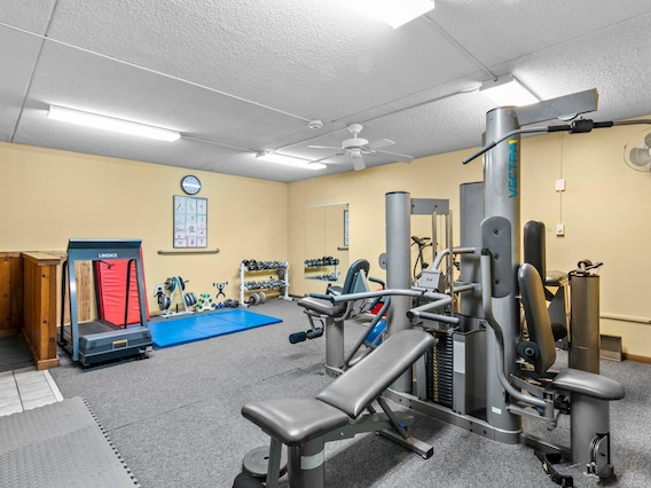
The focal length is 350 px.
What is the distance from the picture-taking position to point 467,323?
253 cm

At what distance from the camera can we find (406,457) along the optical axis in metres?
2.05

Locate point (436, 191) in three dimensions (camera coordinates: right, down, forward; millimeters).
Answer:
(1695, -802, 5377)

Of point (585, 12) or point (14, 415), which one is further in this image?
point (14, 415)

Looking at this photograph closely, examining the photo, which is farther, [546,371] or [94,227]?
[94,227]

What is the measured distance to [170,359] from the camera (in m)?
3.78

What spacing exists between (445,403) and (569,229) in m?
2.89

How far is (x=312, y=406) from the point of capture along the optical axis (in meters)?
1.52

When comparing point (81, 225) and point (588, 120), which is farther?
point (81, 225)

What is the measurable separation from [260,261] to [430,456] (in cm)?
562

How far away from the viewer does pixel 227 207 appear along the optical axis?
675cm

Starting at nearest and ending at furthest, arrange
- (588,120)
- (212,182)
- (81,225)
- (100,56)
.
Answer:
1. (588,120)
2. (100,56)
3. (81,225)
4. (212,182)

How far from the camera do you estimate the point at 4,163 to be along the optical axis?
4476mm

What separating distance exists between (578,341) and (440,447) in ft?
4.98

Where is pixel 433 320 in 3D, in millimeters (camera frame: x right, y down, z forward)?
(700, 493, 2269)

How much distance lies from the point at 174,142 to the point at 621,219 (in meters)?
5.34

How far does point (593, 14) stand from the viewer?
6.67ft

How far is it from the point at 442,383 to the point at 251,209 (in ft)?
18.0

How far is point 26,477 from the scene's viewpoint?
5.98ft

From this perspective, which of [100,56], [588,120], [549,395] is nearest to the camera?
[588,120]

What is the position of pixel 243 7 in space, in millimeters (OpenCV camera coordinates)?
(-460, -1324, 1948)

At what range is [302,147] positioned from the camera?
15.9ft

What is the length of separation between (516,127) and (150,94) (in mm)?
2940
